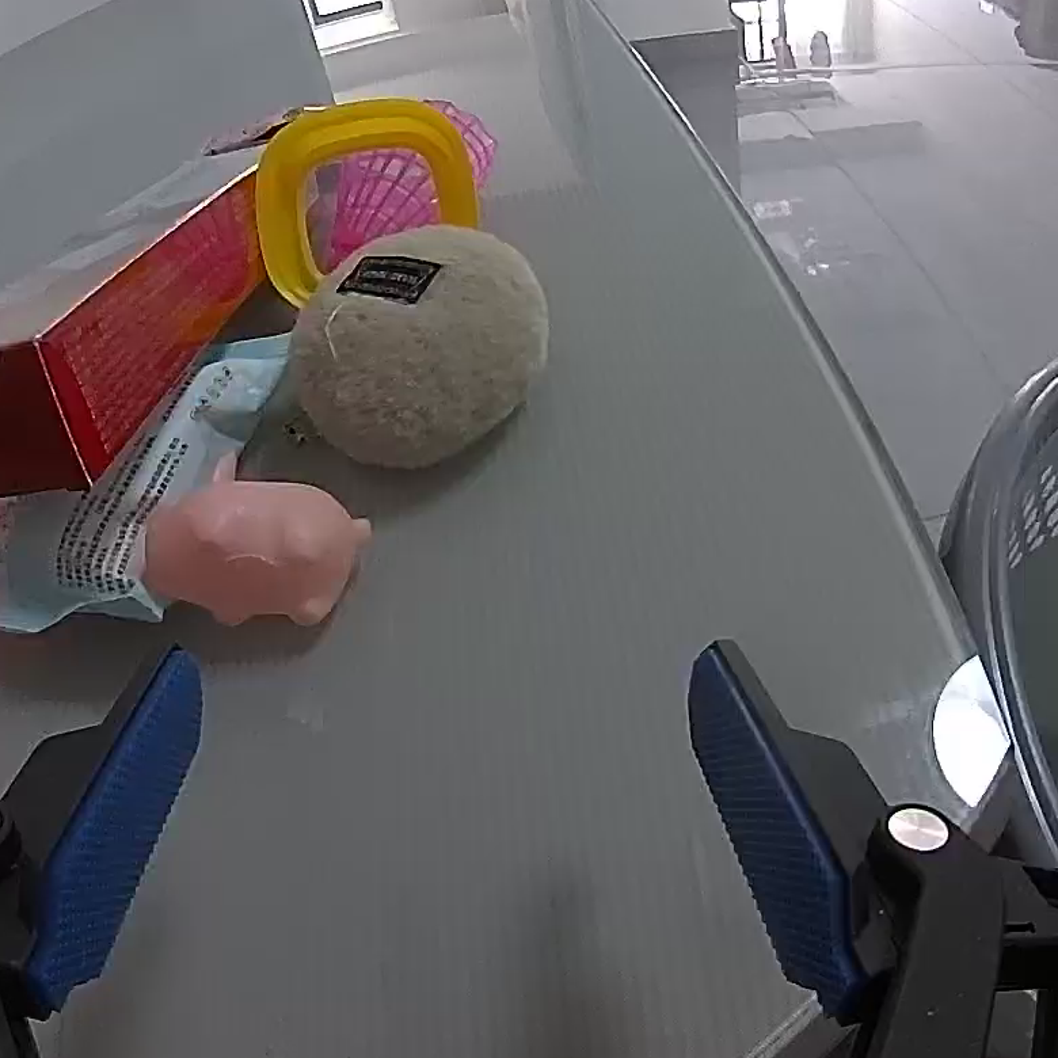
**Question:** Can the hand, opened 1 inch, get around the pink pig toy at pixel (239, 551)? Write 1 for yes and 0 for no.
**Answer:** 0

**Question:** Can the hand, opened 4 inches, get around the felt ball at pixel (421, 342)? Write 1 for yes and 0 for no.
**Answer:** 1

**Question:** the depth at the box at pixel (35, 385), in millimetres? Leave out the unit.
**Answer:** 153

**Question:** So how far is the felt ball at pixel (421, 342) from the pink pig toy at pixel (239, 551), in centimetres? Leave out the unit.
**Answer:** 6.7

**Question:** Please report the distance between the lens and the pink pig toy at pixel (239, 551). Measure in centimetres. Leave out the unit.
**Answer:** 18.1

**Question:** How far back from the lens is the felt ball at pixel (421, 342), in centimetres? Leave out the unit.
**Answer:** 20.4

